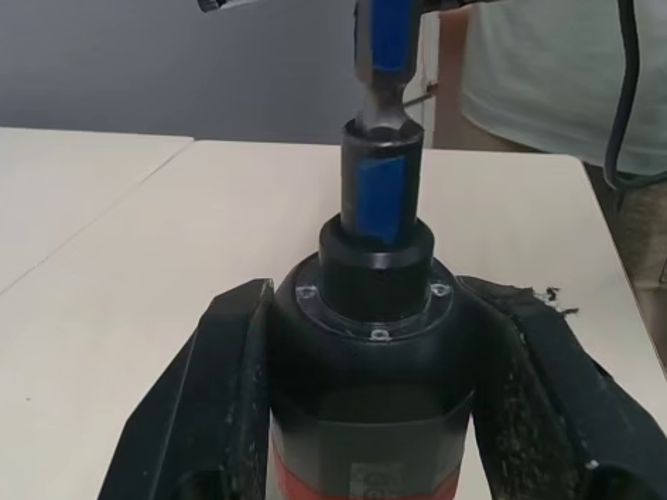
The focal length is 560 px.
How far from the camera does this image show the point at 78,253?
378 millimetres

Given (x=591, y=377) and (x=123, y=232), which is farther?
(x=123, y=232)

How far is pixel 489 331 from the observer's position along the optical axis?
0.083m

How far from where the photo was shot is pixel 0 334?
1.005 ft

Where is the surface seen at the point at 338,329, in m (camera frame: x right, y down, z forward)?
(0.001, 0.011, 0.078)

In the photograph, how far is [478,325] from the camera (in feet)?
0.276

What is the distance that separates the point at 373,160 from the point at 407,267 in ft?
0.050

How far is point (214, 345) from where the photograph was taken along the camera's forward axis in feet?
0.239

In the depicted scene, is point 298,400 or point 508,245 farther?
point 508,245

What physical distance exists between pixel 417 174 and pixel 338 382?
0.099ft

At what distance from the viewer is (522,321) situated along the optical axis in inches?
3.02

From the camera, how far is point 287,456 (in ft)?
0.295

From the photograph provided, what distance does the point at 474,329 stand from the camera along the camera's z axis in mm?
83

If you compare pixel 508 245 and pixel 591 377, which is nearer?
pixel 591 377

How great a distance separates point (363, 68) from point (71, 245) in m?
0.373

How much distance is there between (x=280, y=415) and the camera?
0.282 ft

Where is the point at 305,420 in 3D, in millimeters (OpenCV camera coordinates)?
(-4, 25, 81)

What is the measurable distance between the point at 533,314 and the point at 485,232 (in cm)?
32.5

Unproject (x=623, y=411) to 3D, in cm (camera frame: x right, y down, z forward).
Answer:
(3.3, 1.8, 6.3)

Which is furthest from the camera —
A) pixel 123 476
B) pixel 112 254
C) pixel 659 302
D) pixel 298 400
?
pixel 659 302

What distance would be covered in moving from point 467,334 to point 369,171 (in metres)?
0.029

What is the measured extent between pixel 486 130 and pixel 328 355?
65.2 cm

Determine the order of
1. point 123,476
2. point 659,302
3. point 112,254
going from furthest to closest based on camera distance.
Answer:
point 659,302 > point 112,254 > point 123,476
